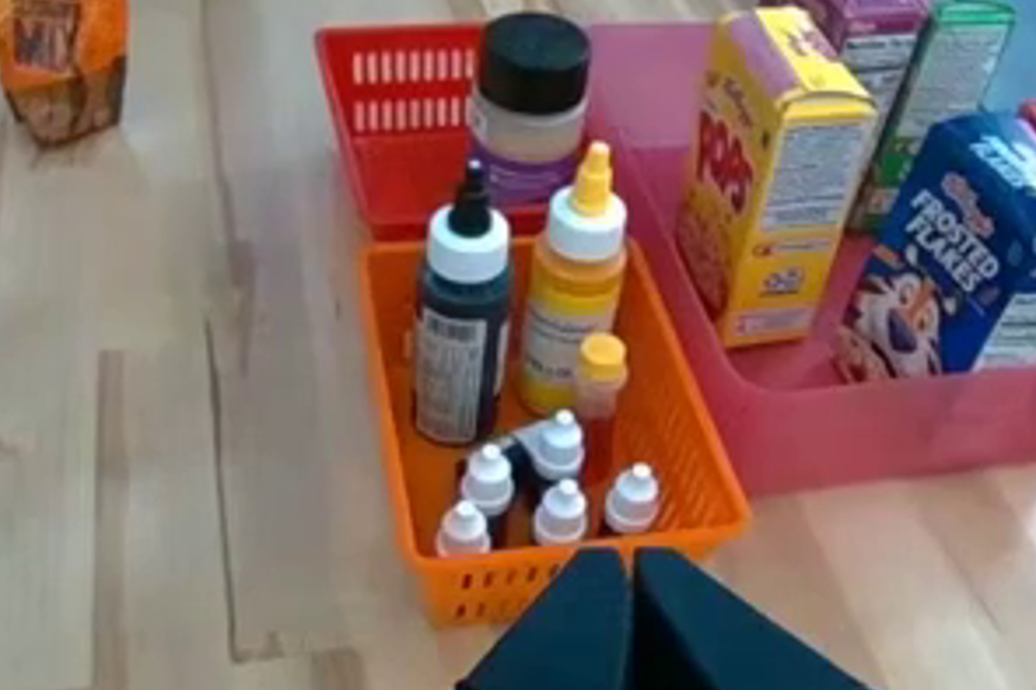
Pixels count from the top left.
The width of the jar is 0.045 metres.
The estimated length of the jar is 0.075 metres.
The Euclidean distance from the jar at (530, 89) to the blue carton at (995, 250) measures 0.182 metres.
